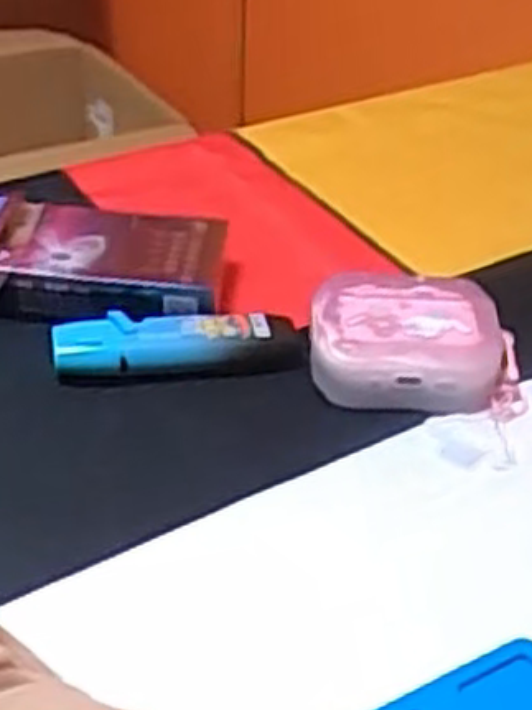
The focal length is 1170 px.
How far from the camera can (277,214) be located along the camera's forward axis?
49.3cm

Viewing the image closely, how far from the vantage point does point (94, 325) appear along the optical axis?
0.410 metres

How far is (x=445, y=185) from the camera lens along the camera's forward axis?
1.885 ft

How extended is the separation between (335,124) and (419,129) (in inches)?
1.66

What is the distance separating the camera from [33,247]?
17.33 inches

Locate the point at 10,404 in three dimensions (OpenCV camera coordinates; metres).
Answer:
(-0.087, 0.017, 0.409)

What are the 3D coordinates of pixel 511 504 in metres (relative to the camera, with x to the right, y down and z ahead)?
(0.078, 0.047, 0.362)

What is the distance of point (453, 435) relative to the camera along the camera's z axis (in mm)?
383

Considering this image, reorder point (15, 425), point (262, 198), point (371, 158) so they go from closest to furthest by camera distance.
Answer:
point (15, 425) → point (262, 198) → point (371, 158)

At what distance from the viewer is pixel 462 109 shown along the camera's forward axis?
1.963ft

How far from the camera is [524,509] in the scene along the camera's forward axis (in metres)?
0.360

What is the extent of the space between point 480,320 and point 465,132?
8.43 inches

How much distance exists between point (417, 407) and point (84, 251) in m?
0.137

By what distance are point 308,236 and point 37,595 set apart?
223 mm

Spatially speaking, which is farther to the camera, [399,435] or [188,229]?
[188,229]

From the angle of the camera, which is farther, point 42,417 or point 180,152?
point 180,152

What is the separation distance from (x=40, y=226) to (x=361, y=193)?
0.175 m

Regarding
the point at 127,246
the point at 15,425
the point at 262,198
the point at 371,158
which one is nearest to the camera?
the point at 15,425

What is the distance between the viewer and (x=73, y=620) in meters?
0.325

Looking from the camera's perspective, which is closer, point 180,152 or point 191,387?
point 191,387

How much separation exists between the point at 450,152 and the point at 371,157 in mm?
42

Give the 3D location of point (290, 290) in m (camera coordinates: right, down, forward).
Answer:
(0.011, -0.026, 0.490)

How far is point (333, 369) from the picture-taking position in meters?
0.394
